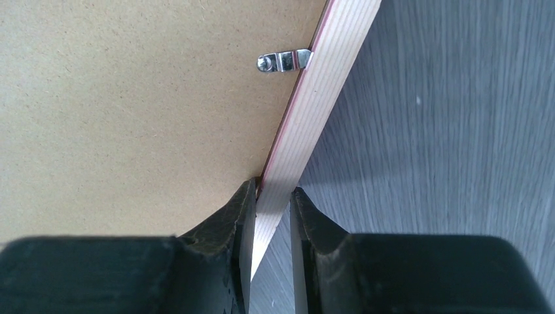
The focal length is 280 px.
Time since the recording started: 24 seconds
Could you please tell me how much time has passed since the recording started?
24 seconds
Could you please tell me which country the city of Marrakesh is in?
Morocco
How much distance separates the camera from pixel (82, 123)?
0.142 m
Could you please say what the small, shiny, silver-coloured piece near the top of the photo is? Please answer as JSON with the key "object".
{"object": "metal clip"}
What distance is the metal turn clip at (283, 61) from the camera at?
0.121 m
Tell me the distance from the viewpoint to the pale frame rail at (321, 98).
0.123 m
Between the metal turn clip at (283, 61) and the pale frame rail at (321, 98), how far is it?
0.023 m
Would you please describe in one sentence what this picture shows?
A black two-fingered gripper is holding the pale edge rail of a brown-backed panel, which has a small metal clip on it, over a dark grey surface.
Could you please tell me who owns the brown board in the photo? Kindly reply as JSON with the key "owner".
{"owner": "can't tell from the photo"}
